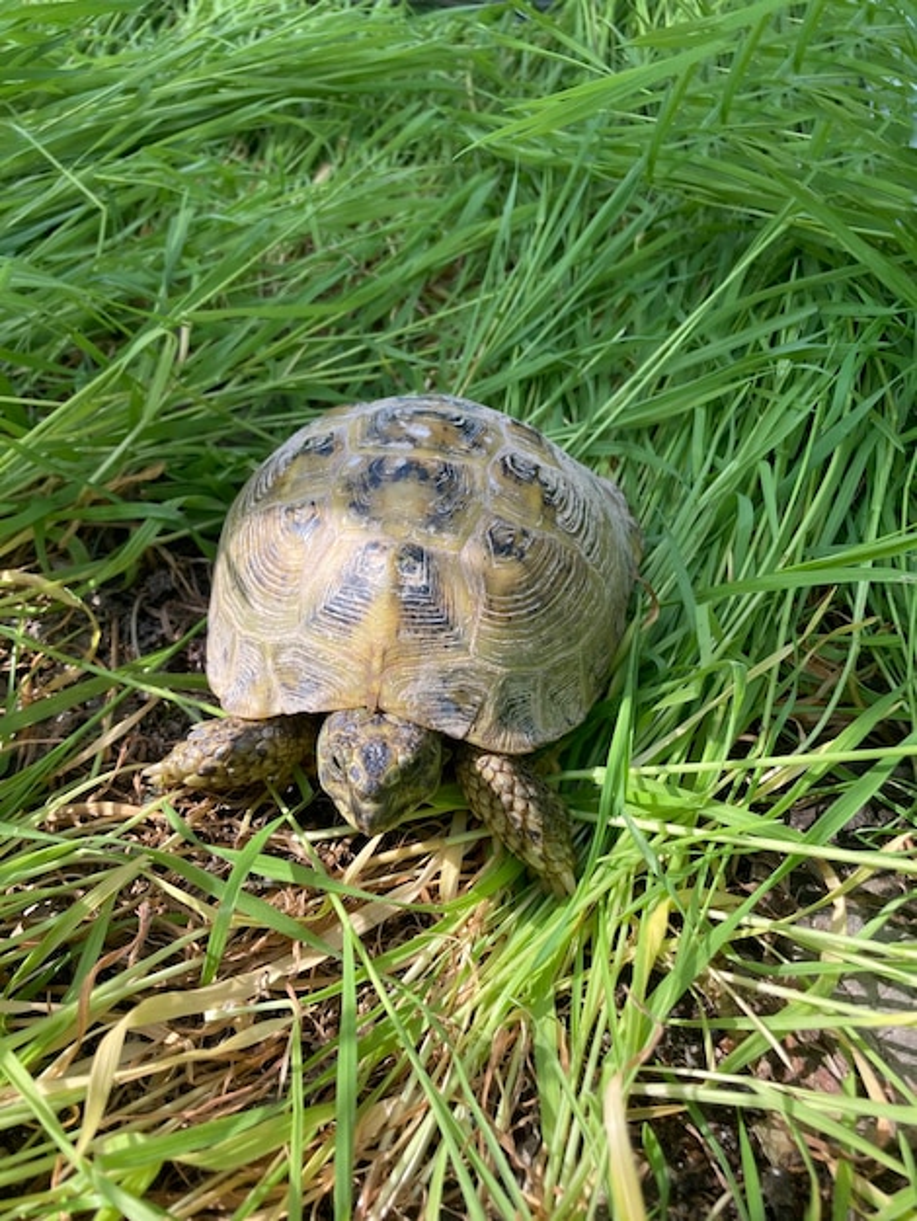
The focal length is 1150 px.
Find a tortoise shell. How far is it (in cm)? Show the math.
Location: (422, 576)
Opposite edges: (215, 572), (633, 580)
Apparent size = √((633 − 215)² + (580 − 572)²) = 418 px
Actual size ≈ 13.0 cm
Distance from the camera = focal length × actual size ÷ apparent size = 1150 × 13.0 ÷ 418 = 35.8 cm
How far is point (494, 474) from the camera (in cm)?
36.9
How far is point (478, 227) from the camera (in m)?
0.489
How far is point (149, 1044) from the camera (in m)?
0.309
